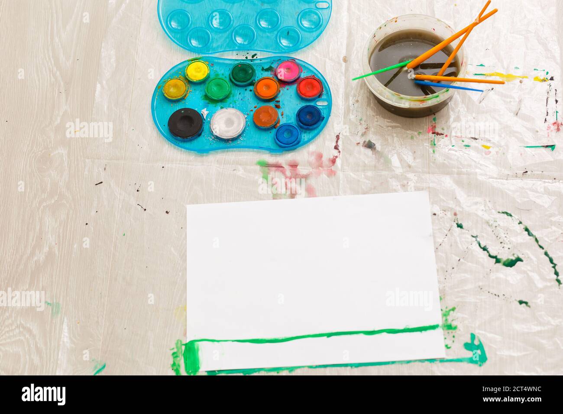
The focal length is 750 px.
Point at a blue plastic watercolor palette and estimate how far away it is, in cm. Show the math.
Pixel: (244, 105)
Edges: (151, 105), (331, 102)
Size in pixels = √((331 - 151)² + (105 - 102)²) = 180 px
Real size ≈ 22.9 cm
Distance from the camera = focal length · real size / size in pixels = 750 · 22.9 / 180 = 95.4 cm
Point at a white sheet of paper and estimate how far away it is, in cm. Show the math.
Pixel: (312, 281)
Edges: (189, 286), (436, 277)
Size in pixels = √((436 - 189)² + (286 - 277)²) = 247 px
Real size ≈ 30.0 cm
Distance from the camera = focal length · real size / size in pixels = 750 · 30.0 / 247 = 91.1 cm
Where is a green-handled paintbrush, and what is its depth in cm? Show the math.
Pixel: (383, 69)
Edges: (352, 79), (411, 61)
Size in pixels = √((411 - 352)² + (79 - 61)²) = 62 px
Real size ≈ 7.5 cm
Distance from the camera = focal length · real size / size in pixels = 750 · 7.5 / 62 = 90.7 cm
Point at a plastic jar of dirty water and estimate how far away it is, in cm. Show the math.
Pixel: (404, 50)
Edges: (407, 117), (412, 14)
Size in pixels = √((412 - 407)² + (117 - 14)²) = 103 px
Real size ≈ 12.5 cm
Distance from the camera = focal length · real size / size in pixels = 750 · 12.5 / 103 = 91.0 cm
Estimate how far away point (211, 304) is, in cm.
91.4
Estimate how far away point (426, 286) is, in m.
0.904
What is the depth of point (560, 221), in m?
0.916
